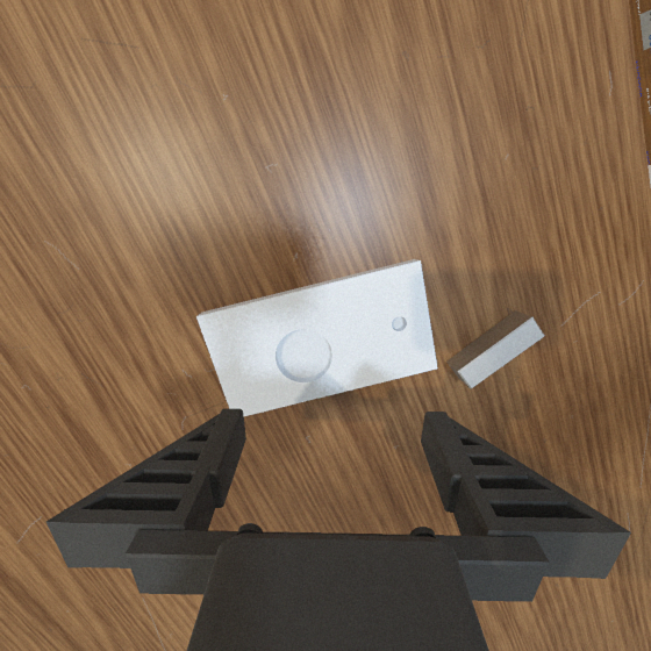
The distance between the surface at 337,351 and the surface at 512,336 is 0.098 m.
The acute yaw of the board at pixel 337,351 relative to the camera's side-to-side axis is 14 deg.
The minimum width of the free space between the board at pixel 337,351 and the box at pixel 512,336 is 0.009 m.
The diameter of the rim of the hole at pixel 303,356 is 0.032 m.
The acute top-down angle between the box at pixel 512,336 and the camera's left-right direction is 39 deg.
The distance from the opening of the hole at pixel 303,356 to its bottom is 0.007 m.
